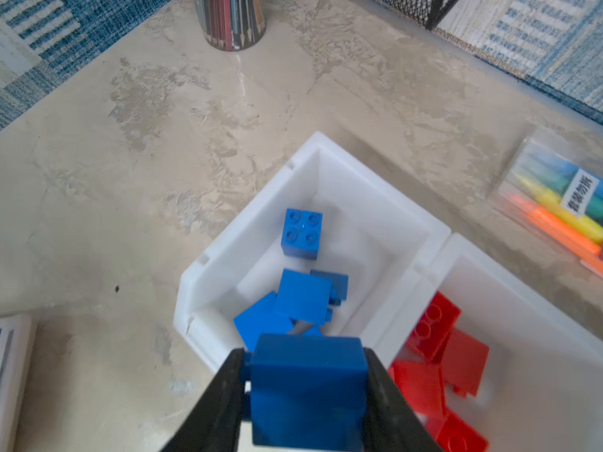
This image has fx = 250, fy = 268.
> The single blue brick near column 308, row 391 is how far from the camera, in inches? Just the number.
3.3
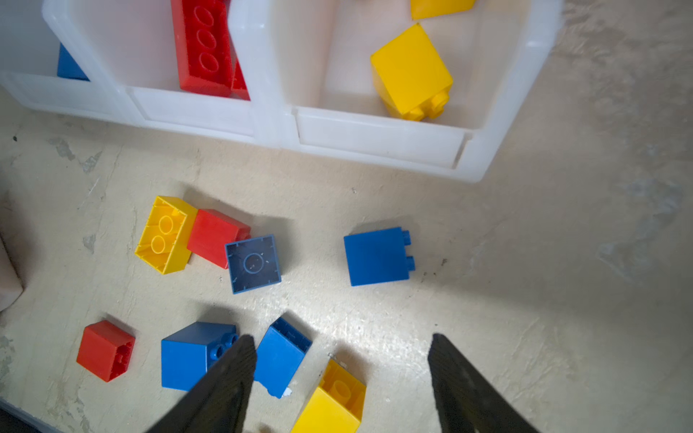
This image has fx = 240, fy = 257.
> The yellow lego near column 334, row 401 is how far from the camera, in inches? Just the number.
5.8
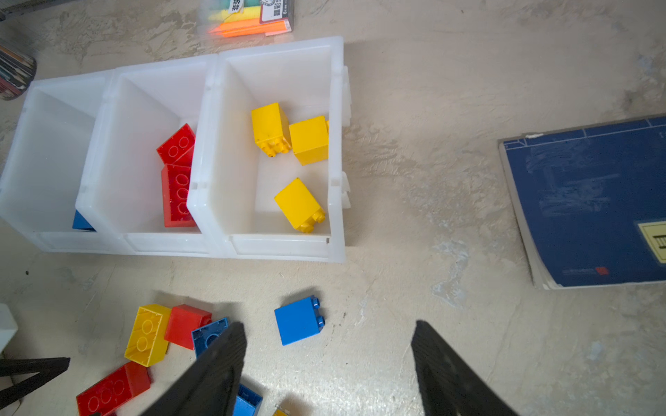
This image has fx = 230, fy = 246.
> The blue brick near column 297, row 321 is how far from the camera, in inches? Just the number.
8.8
